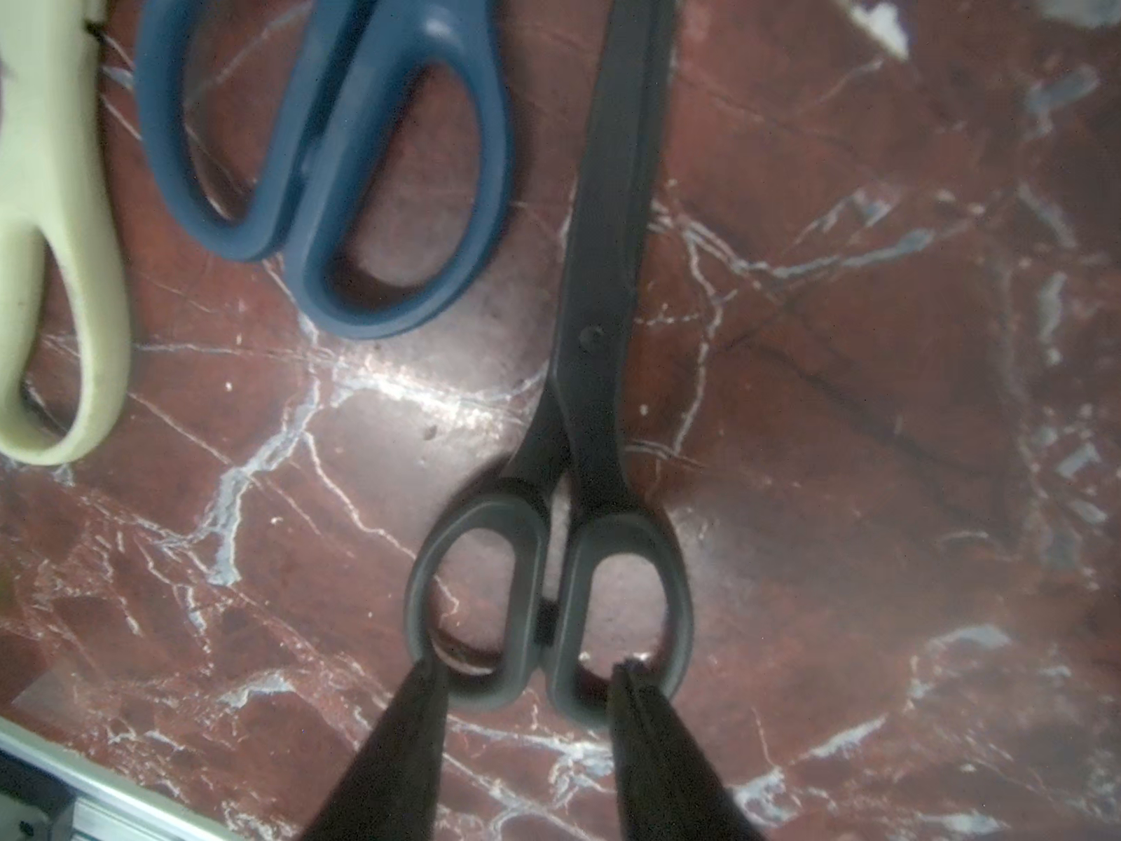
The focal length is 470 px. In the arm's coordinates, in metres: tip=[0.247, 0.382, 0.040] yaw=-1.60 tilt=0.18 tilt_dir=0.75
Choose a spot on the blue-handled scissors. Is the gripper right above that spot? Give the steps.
Blue-handled scissors: at (370, 42)
Where the gripper would land: (540, 606)
Gap right in the picture ≈ -0.028 m
Gap up in the picture ≈ 0.106 m
Picture right, in the arm's axes = (cos(yaw), sin(yaw)) = (cos(-1.60), sin(-1.60)) = (-0.029, -1.000)
Picture up, in the arm's axes = (-sin(yaw), cos(yaw)) = (1.000, -0.029)
Move = gap right × picture right + gap up × picture up = -0.028 × (-0.029, -1.000) + 0.106 × (1.000, -0.029) = (0.107, 0.025) m
New position = tip + move = (0.247, 0.382) + (0.107, 0.025) = (0.354, 0.407) m
Distance to move = √(0.107² + 0.025²) = 0.110 m
Lined up (within 0.02 m)? 0.110 ≥ 0.02, so no
